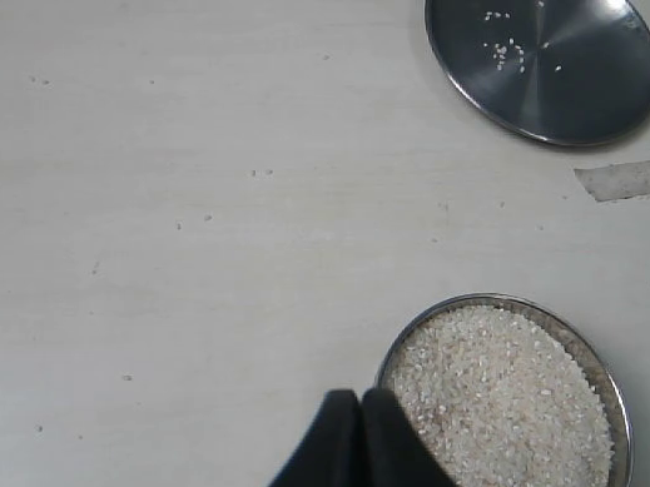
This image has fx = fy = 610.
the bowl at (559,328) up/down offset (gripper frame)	down 8.2 cm
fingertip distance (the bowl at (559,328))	26.1 cm
